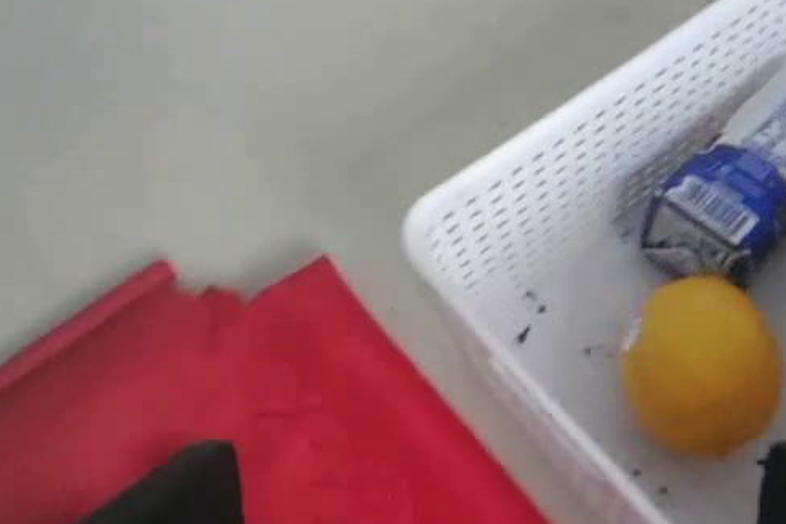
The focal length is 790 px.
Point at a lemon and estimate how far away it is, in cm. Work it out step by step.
Location: (703, 367)
Opposite edges: (662, 285), (738, 448)
Size in the image = √((738 - 662)² + (448 - 285)²) = 180 px
Physical size ≈ 6.3 cm
Distance from the camera = focal length · physical size / size in the image = 790 · 6.3 / 180 = 27.6 cm
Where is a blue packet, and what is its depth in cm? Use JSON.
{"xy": [757, 169], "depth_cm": 29.3}
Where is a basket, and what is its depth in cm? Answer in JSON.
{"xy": [517, 213], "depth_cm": 28.6}
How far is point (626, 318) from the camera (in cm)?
32.0
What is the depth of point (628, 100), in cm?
28.6
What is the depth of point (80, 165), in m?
0.385
